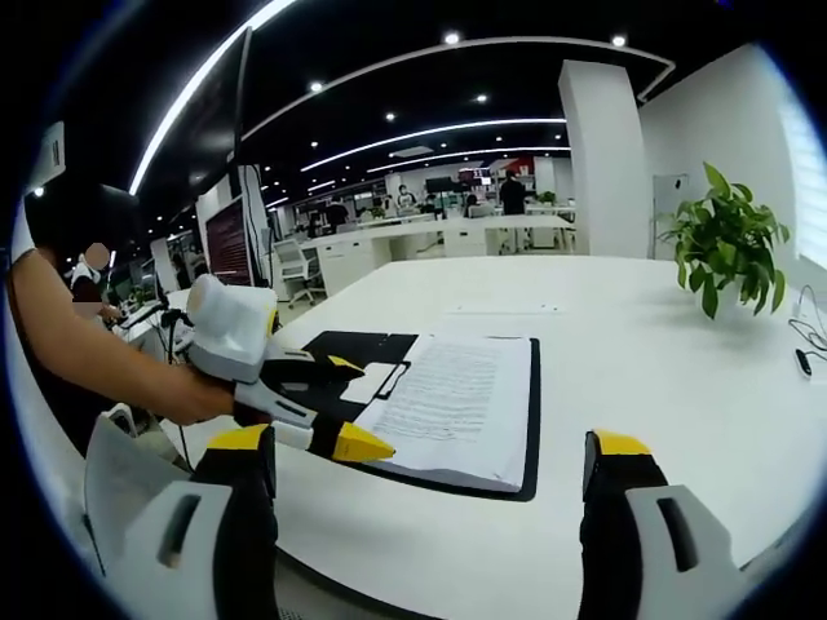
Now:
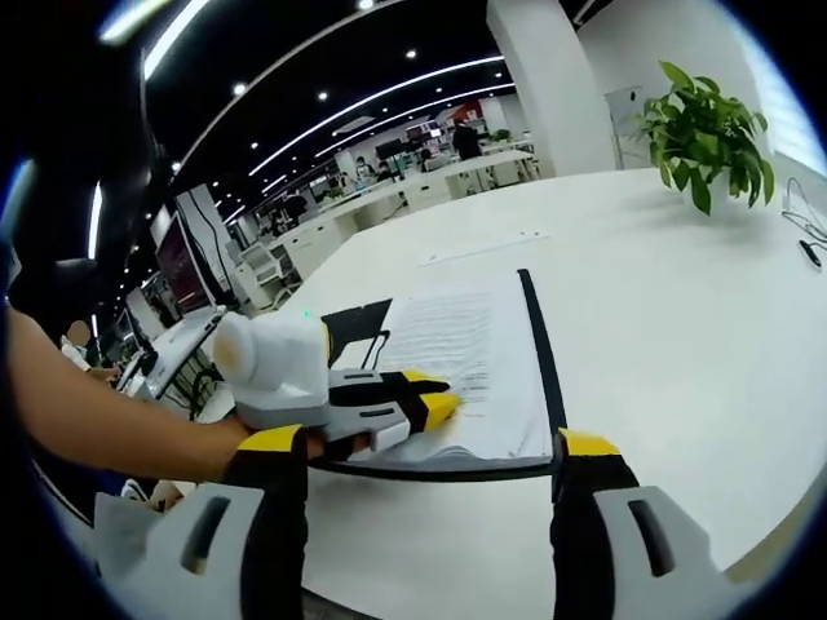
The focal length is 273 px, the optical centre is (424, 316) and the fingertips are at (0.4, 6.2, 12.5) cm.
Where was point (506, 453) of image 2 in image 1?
[492, 475]
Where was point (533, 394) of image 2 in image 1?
[518, 438]
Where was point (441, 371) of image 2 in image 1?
[447, 403]
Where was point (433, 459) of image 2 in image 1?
[428, 470]
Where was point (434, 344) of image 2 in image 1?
[446, 381]
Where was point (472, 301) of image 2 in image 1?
[485, 355]
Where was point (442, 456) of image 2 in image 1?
[436, 469]
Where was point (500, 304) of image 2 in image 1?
[508, 363]
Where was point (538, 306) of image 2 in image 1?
[539, 372]
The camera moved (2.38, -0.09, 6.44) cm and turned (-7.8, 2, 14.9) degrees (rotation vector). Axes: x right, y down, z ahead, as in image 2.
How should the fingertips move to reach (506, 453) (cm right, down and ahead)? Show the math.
Match in image 1: (492, 475)
Lens distortion: too large to triangulate
Depth: about 18.2 cm
Right of the camera: about 6.2 cm
Down from the camera: about 10.4 cm
From the fingertips = (right, down, depth) - fingertips = (6.2, 10.4, 18.2) - (0.4, 6.2, 12.5) = (5.8, 4.2, 5.7) cm
Between the fingers? no
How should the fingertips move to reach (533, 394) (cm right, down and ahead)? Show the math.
Match in image 1: (518, 438)
Lens distortion: too large to triangulate
Depth: about 21.7 cm
Right of the camera: about 9.4 cm
Down from the camera: about 6.8 cm
From the fingertips = (right, down, depth) - fingertips = (9.4, 6.8, 21.7) - (0.4, 6.2, 12.5) = (9.0, 0.6, 9.2) cm
Between the fingers? no
